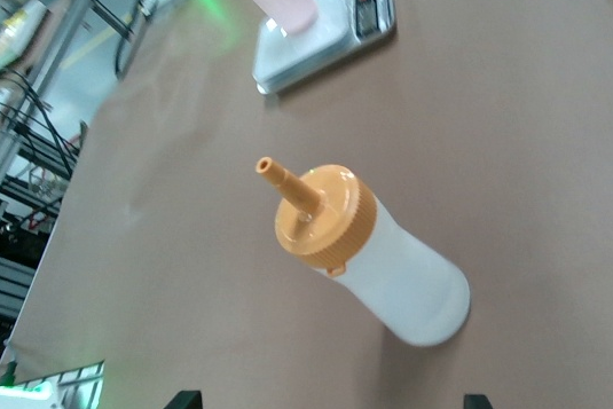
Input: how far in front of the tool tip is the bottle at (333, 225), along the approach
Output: 57 mm.
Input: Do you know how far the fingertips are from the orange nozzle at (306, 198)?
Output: 98 mm away.
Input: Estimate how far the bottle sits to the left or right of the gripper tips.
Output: It's 4 mm left.
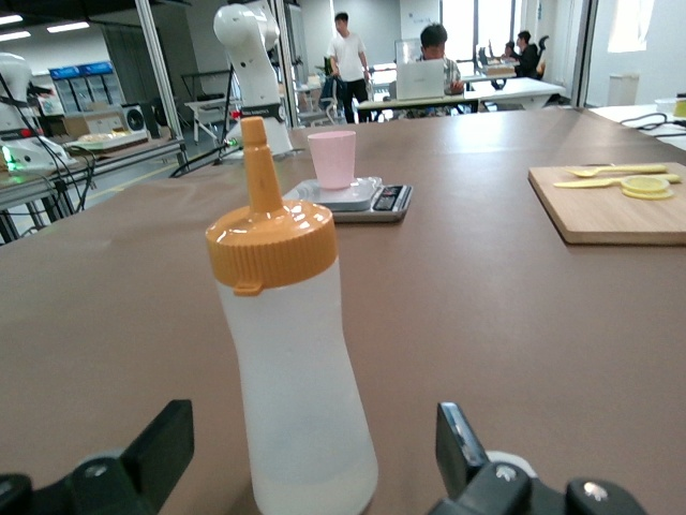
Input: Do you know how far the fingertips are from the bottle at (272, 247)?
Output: 67 mm away.
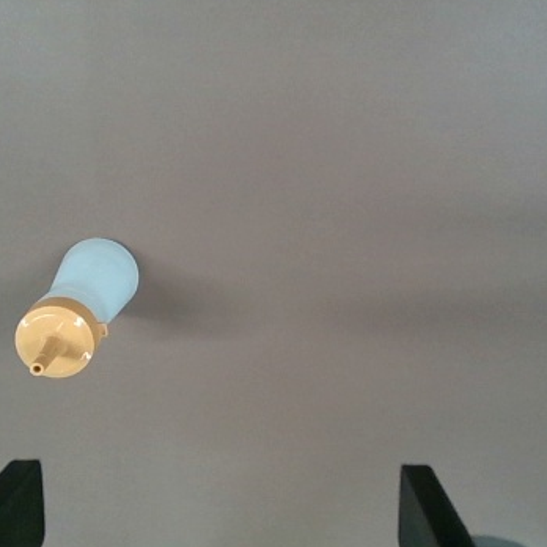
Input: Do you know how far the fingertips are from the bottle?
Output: 272 mm away.
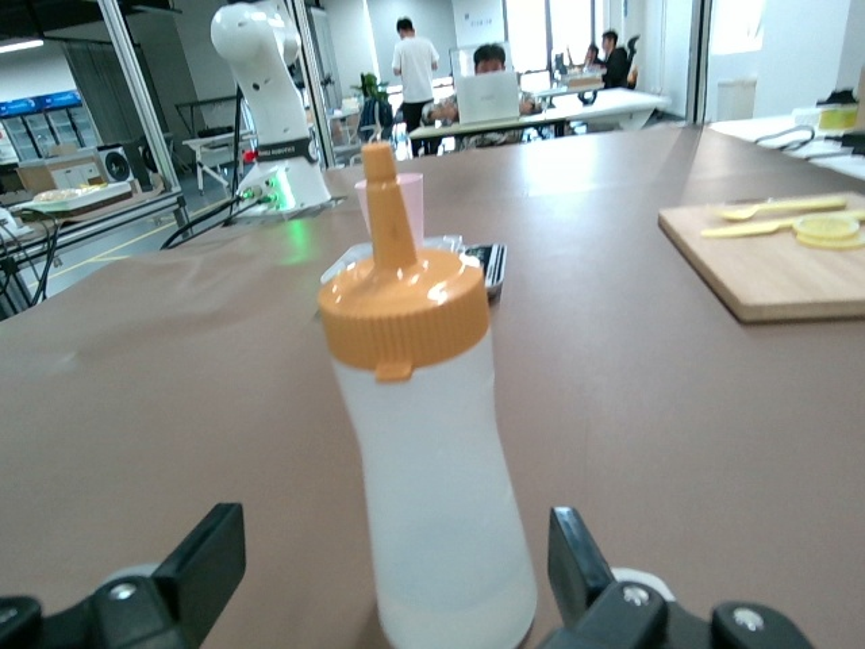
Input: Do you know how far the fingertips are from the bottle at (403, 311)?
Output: 68 mm away.
